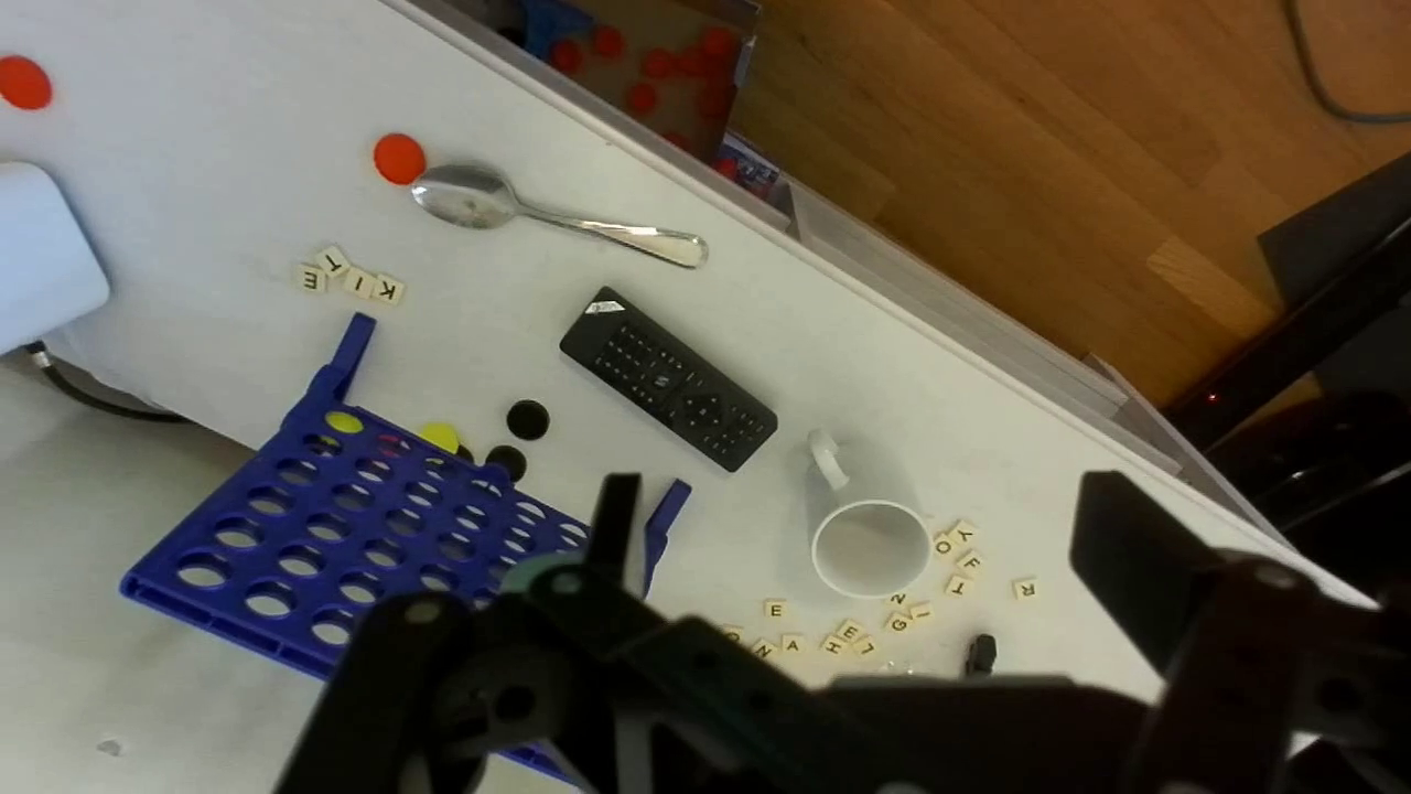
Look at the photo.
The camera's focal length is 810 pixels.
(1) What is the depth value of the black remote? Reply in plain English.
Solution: Looks like 57.4 centimetres.
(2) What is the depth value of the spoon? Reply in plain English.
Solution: Looks like 52.5 centimetres.
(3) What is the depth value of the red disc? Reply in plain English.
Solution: Looks like 53.4 centimetres.
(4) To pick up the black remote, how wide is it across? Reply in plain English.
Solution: Something like 5.7 centimetres.
